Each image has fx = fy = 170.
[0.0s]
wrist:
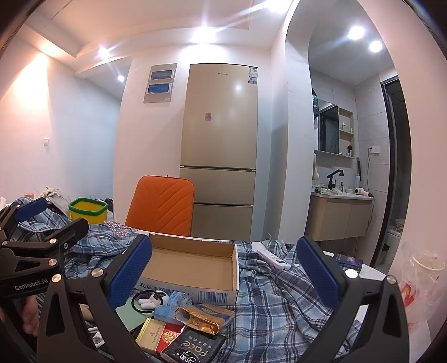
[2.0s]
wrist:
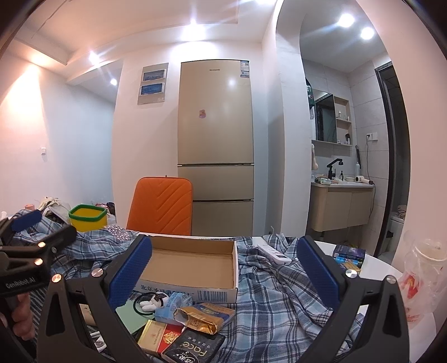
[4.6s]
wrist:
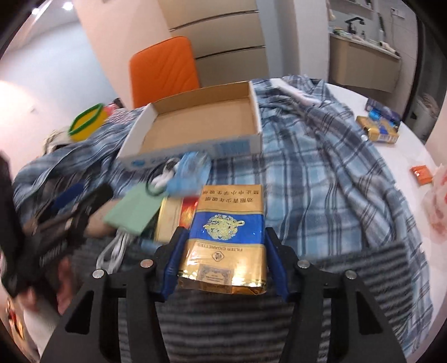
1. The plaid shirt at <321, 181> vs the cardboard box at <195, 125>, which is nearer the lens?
The plaid shirt is closest.
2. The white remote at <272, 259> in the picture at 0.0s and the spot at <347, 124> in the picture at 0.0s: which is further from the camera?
My answer is the spot at <347, 124> in the picture at 0.0s.
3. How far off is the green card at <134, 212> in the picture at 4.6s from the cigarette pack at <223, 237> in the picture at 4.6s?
Close to 15 cm.
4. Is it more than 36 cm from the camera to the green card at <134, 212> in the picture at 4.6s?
no
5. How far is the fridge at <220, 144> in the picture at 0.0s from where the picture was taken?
It's 114 cm away.
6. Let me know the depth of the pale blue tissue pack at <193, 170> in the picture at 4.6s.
21 cm or so.
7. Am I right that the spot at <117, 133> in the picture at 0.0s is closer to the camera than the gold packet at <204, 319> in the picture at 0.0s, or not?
no
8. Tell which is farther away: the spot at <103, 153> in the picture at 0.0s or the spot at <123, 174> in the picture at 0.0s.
Probably the spot at <103, 153> in the picture at 0.0s.
